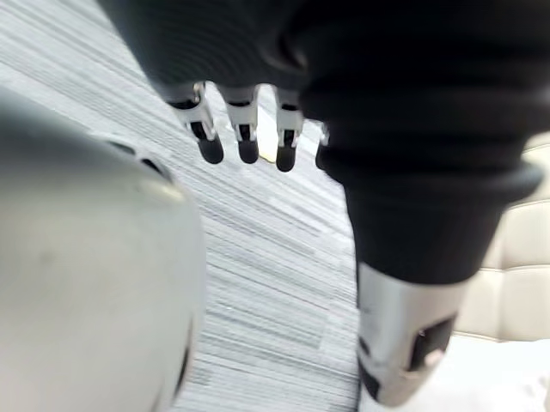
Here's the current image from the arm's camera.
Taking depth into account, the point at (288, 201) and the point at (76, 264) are 51 cm apart.
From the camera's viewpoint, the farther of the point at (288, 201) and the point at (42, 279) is the point at (288, 201).
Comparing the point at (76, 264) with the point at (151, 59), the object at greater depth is the point at (76, 264).
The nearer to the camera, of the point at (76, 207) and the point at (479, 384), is the point at (76, 207).
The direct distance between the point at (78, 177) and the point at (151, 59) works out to 12 cm.
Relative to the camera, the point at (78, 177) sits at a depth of 15 cm.
